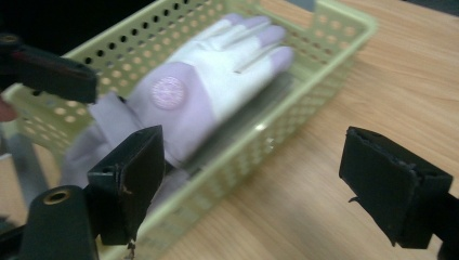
1. Does the round embossed badge have a width larger than 2.4 inches? Return a boolean.
False
